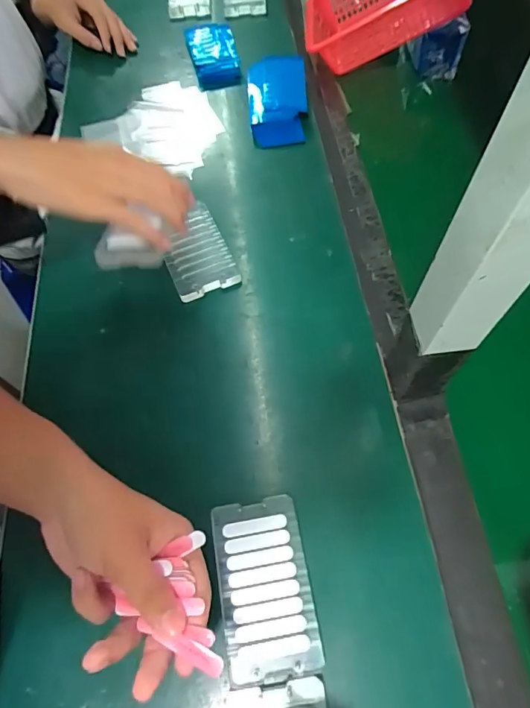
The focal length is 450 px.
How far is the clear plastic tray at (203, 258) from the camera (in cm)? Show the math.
Edges: (197, 200), (233, 286)
Real size ≈ 10.2 cm
Size in the image = √((233 − 197)² + (286 − 200)²) = 93 px
Depth = focal length × real size ÷ size in the image = 450 × 10.2 ÷ 93 = 49.4 cm
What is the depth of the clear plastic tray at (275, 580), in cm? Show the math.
Edges: (246, 505), (280, 684)
Real size ≈ 13.9 cm
Size in the image = √((280 − 246)² + (684 − 505)²) = 182 px
Depth = focal length × real size ÷ size in the image = 450 × 13.9 ÷ 182 = 34.4 cm
